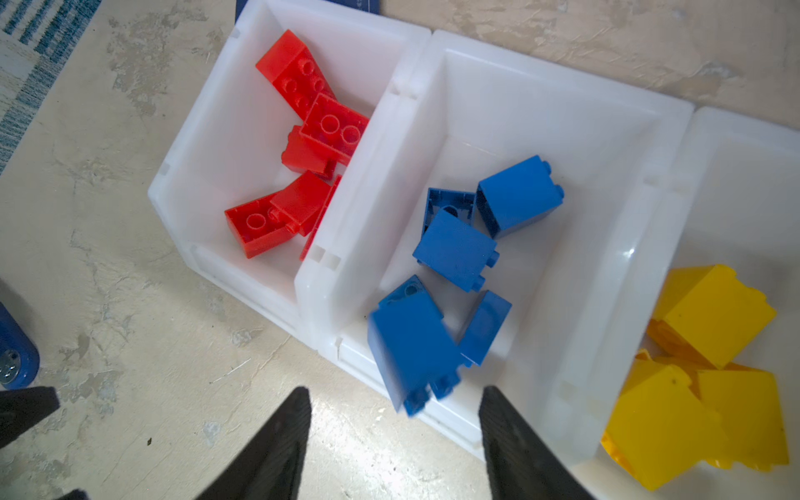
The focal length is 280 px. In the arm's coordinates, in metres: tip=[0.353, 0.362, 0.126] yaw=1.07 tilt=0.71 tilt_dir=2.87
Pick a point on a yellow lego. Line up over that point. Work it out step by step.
Yellow lego: pixel (665, 433)
Spot straight below the gripper: (423, 357)
Error right in the image ≈ 0.110 m
Error up in the image ≈ -0.021 m
Image right, in the arm's axes = (cos(yaw), sin(yaw)) = (cos(1.07), sin(1.07)) = (0.480, 0.877)
Image up, in the arm's axes = (-sin(yaw), cos(yaw)) = (-0.877, 0.480)
Move = error right * image right + error up * image up = 0.110 * (0.480, 0.877) + (-0.021) * (-0.877, 0.480) = (0.071, 0.086) m
New position = tip + move = (0.353, 0.362) + (0.071, 0.086) = (0.424, 0.448) m
Length of the move = sqrt(0.071^2 + 0.086^2) = 0.112 m
Lined up before moving (within 0.02 m)? 0.112 >= 0.02, so no
